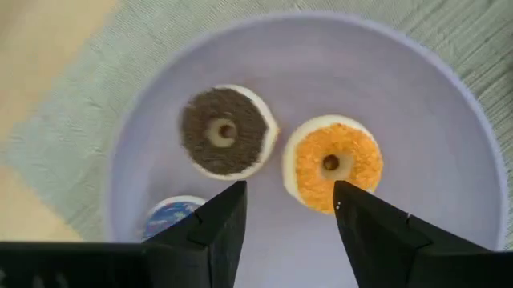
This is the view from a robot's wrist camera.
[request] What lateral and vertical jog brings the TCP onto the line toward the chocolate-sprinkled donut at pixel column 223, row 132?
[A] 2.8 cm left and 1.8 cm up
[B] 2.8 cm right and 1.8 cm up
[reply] A
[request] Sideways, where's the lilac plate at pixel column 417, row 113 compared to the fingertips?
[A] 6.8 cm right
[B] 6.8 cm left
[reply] A
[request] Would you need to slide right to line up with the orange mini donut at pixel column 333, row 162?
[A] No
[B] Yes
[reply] B
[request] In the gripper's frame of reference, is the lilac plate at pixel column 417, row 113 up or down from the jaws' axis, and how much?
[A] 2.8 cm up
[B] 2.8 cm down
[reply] A
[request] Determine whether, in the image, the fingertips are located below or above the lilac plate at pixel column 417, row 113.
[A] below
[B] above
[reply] A
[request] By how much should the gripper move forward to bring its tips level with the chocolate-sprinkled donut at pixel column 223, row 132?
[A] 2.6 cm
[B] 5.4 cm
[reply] A
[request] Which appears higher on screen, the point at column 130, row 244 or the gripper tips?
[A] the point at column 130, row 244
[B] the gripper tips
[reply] B
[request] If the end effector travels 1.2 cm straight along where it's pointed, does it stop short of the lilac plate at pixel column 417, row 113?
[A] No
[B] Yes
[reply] B
